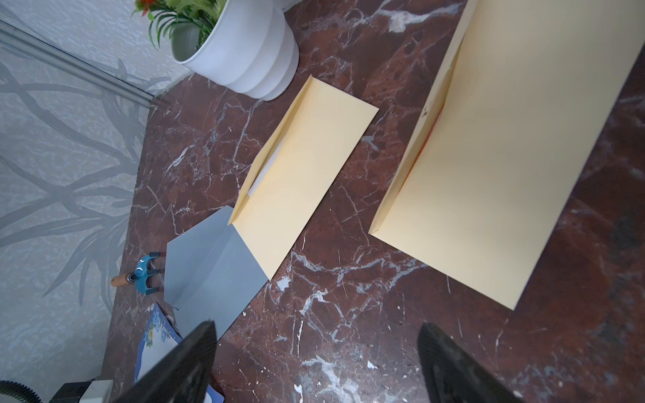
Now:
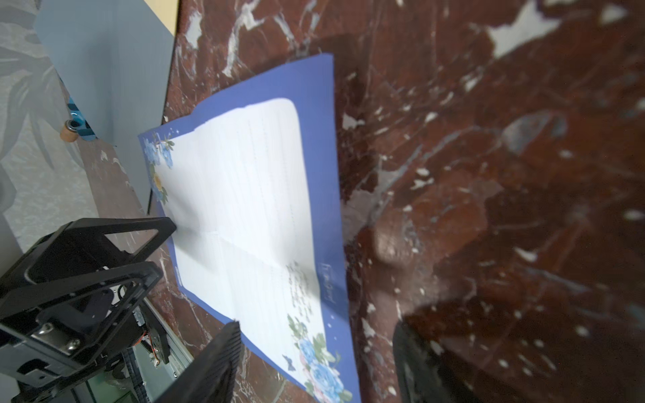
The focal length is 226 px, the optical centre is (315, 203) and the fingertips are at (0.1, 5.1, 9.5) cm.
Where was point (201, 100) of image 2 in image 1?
[279, 317]
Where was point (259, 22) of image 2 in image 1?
[326, 301]
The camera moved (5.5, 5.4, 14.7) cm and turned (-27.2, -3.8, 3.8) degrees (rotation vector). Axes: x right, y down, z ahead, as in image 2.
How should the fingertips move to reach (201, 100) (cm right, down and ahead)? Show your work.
In image 1: (279, 317)
Lens distortion: small, but non-square pixels can throw off triangulation
Depth ≈ 14.7 cm
Right of the camera ≈ -7.4 cm
Down from the camera ≈ -6.2 cm
From the fingertips = (right, down, depth) - fingertips = (-7.4, -6.2, 14.7) - (0.1, 5.1, 9.5) = (-7.5, -11.3, 5.2) cm
Between the fingers? no
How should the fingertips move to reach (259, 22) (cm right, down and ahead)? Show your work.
In image 1: (326, 301)
Lens distortion: small, but non-square pixels can throw off triangulation
Depth ≈ 10.4 cm
Right of the camera ≈ -2.6 cm
Down from the camera ≈ -7.8 cm
From the fingertips = (right, down, depth) - fingertips = (-2.6, -7.8, 10.4) - (0.1, 5.1, 9.5) = (-2.7, -12.9, 0.9) cm
Between the fingers? no
